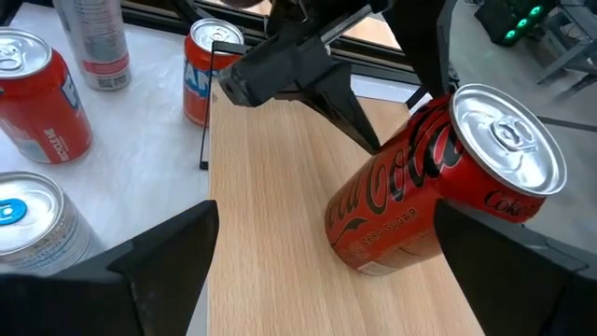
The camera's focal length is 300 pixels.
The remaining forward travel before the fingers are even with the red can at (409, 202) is 35 millimeters.
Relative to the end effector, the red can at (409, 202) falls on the right.
